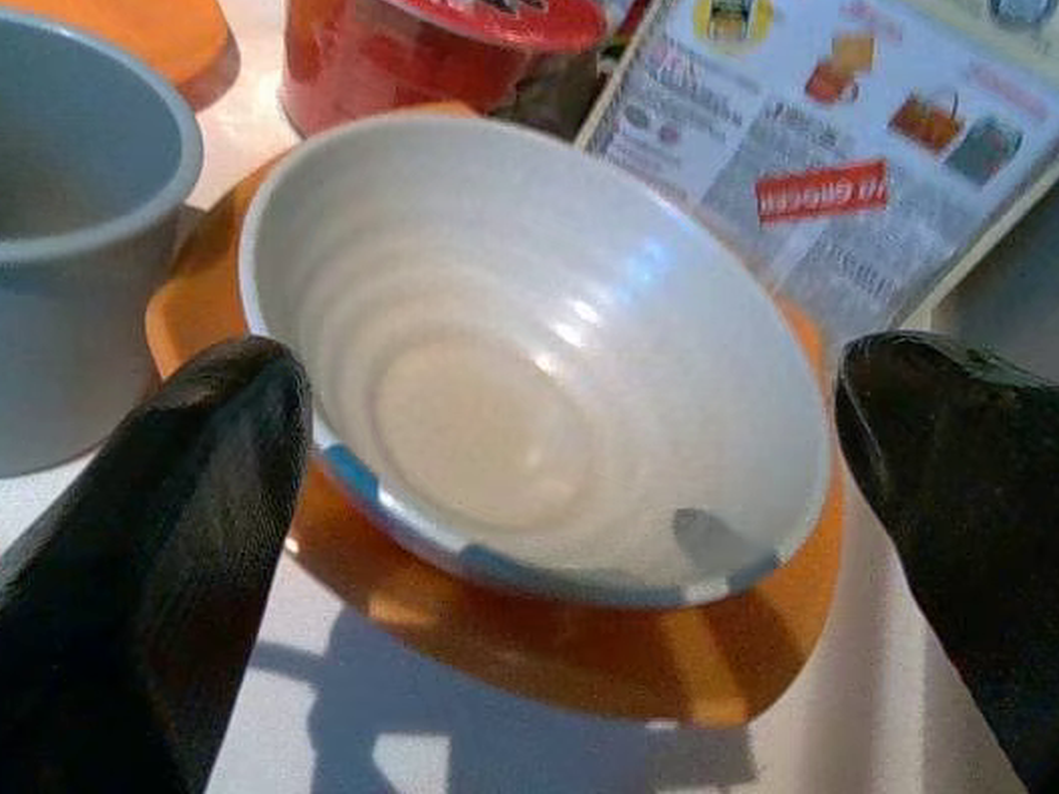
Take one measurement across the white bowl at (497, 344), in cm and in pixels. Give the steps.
Actual span: about 14.6 cm
Endpoints: (268, 181), (791, 555)
Span in pixels = sqrt((791 - 268)^2 + (555 - 181)^2) = 643 px
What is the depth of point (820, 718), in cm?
21.7
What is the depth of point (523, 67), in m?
0.292
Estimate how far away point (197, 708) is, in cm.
6.9
